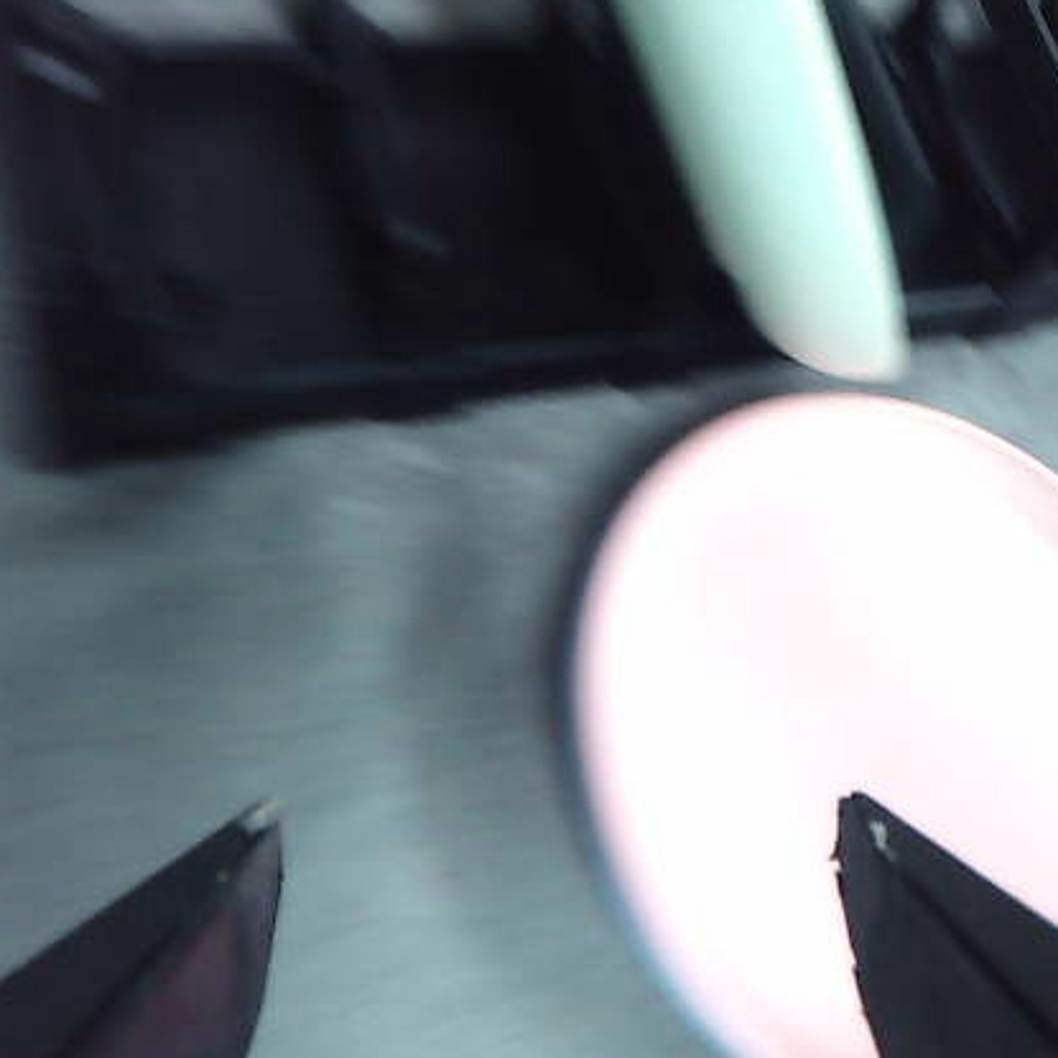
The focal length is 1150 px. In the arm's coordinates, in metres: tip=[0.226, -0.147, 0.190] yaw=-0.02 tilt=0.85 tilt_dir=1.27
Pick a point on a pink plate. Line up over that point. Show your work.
Pink plate: at (845, 592)
Going straight down, the gripper lands at: (353, 986)
Error right in the image ≈ 0.136 m
Error up in the image ≈ 0.112 m
Image right, in the arm's axes = (cos(yaw), sin(yaw)) = (cos(-0.02), sin(-0.02)) = (1.000, -0.020)
Image up, in the arm's axes = (-sin(yaw), cos(yaw)) = (0.020, 1.000)
Move = error right × image right + error up × image up = 0.136 × (1.000, -0.020) + 0.112 × (0.020, 1.000) = (0.138, 0.109) m
New position = tip + move = (0.226, -0.147) + (0.138, 0.109) = (0.364, -0.038) m
Length of the move = √(0.138² + 0.109²) = 0.176 m
Lined up to begin with (within 0.02 m)? 0.176 ≥ 0.02, so no
